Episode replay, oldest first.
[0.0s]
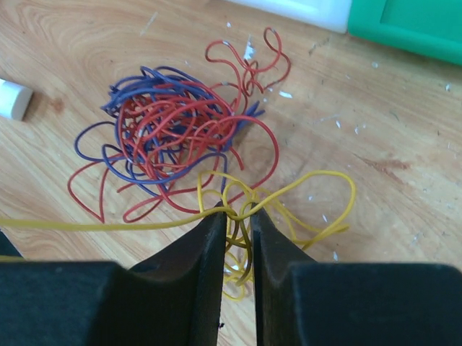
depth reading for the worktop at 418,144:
15.7 centimeters
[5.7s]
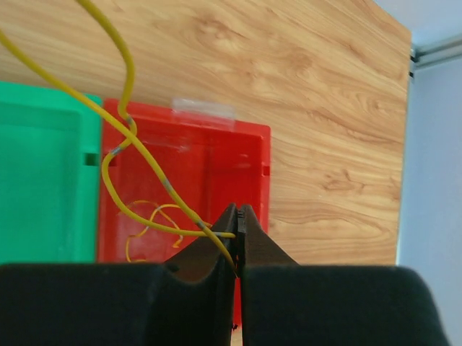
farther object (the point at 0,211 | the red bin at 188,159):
the red bin at 188,159
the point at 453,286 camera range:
47.1 centimeters
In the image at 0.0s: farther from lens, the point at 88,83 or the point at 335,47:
the point at 88,83
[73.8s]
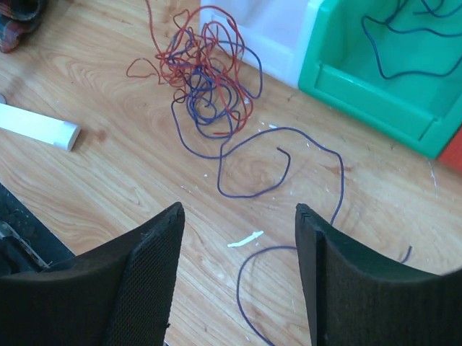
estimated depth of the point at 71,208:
34.6 centimeters
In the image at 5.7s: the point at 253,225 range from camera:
11.3 centimeters
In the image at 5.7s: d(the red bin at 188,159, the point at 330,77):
22.5 centimeters
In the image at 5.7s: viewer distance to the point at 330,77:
38.8 centimeters
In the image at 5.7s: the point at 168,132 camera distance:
22.6 centimeters
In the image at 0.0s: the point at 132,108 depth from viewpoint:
16.3 centimeters
